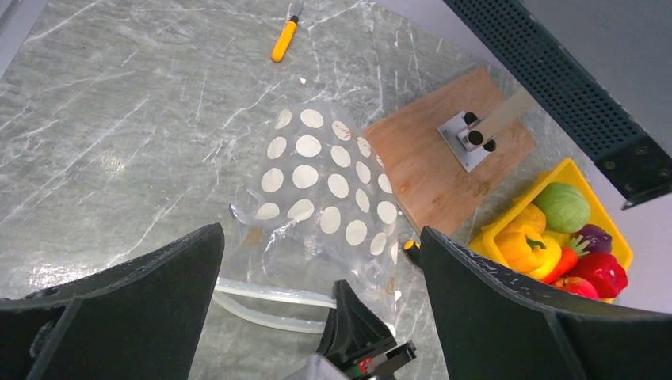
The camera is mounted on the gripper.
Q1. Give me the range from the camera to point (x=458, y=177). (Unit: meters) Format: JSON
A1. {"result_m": 0.610}

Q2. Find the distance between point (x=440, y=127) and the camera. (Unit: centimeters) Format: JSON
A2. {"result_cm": 63.0}

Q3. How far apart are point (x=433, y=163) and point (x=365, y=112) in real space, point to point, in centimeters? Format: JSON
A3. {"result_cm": 14.6}

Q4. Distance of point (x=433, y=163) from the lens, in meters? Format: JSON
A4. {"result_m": 0.592}

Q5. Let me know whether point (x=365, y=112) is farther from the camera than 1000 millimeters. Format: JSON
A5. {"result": false}

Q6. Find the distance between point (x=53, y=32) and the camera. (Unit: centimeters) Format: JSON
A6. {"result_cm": 39.3}

